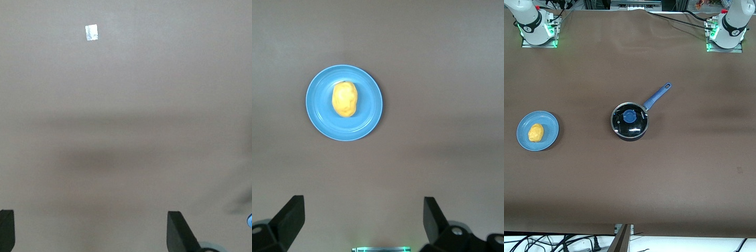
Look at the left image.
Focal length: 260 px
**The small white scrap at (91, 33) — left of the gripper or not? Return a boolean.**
True

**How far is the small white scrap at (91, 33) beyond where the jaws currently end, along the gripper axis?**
39.6 centimeters.

